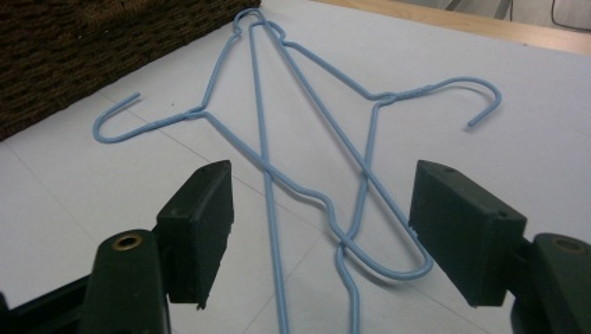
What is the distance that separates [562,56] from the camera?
11.38 inches

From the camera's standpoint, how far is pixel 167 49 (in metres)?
0.357

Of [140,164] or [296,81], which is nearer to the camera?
[140,164]

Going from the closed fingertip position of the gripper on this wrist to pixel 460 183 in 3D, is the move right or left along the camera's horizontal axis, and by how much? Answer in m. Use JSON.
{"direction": "right", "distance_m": 0.037}

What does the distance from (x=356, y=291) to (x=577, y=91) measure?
0.856 ft

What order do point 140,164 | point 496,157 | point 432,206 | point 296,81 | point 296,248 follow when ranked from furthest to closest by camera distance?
point 296,81, point 140,164, point 496,157, point 296,248, point 432,206

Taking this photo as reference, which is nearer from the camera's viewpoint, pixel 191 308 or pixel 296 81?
pixel 191 308

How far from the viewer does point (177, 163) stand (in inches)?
9.36

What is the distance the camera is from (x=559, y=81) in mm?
264

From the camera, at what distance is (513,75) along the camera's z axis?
0.276 m

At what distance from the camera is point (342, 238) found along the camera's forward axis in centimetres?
17.8

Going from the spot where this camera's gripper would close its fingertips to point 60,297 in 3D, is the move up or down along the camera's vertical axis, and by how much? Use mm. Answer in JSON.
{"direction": "down", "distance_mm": 20}

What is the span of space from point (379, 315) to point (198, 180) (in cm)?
12.1

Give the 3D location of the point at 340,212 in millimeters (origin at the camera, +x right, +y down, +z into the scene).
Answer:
(30, 30, 196)

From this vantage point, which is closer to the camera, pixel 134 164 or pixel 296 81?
pixel 134 164

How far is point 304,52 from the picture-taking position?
1.084 feet

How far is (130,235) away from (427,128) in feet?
0.748

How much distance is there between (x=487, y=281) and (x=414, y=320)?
95 millimetres

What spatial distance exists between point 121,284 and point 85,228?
187 mm

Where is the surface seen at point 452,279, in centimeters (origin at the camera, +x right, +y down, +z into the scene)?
(4.2, 3.0, 8.1)

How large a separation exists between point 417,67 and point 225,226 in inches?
10.86

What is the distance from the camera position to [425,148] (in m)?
0.227

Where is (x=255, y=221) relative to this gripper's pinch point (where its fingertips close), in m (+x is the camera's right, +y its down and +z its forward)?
(-0.034, 0.030, 0.084)

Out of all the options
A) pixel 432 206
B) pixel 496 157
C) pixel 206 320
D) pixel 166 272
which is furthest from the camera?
pixel 496 157

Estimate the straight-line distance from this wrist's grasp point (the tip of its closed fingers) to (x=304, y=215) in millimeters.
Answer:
88

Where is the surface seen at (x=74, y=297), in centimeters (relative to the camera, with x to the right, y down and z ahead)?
(-4.5, 2.7, 6.2)

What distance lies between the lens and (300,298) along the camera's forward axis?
0.162 m
